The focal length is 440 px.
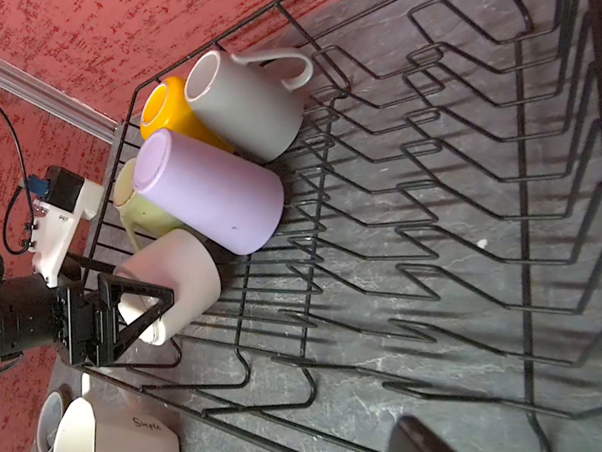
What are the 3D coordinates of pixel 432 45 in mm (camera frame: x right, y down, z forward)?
(102, -142, 410)

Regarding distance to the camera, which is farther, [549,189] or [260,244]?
[260,244]

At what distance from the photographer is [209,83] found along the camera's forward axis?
40.1 cm

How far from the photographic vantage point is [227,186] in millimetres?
388

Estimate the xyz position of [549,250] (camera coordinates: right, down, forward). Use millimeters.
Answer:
(140, 12, 327)

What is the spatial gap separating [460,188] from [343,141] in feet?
0.388

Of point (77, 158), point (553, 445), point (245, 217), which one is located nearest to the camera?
point (553, 445)

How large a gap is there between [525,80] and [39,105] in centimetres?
77.3

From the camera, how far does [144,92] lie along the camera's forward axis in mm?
763

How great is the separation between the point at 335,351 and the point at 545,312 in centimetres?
14.1

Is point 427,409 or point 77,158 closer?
point 427,409

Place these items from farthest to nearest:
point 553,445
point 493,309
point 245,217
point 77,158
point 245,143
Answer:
point 77,158 → point 245,143 → point 245,217 → point 493,309 → point 553,445

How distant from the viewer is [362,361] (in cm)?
37.5

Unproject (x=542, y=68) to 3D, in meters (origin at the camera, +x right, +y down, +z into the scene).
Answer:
(0.157, -0.103, 0.362)

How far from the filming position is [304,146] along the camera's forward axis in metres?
0.468

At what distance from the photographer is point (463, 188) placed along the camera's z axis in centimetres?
36.8

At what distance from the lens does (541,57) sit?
0.366 metres

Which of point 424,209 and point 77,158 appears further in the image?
point 77,158

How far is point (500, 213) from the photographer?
1.142 feet

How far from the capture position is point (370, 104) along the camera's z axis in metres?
0.432

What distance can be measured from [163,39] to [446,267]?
492mm

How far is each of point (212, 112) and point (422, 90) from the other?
0.585ft

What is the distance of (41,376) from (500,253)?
0.755 meters
